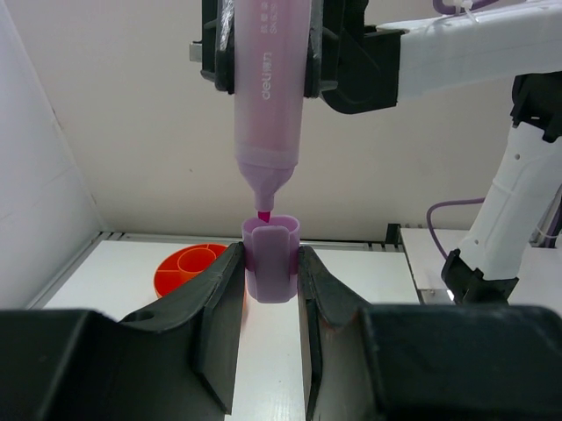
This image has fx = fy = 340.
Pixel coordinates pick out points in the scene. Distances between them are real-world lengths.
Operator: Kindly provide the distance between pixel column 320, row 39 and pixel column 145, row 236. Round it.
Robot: 83 centimetres
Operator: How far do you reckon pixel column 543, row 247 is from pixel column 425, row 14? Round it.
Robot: 54 centimetres
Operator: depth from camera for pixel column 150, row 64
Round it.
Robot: 65 centimetres
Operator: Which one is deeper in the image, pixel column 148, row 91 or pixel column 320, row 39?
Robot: pixel column 148, row 91
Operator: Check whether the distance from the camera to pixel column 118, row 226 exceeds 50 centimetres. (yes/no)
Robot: yes
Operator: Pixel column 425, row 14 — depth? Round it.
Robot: 57 centimetres
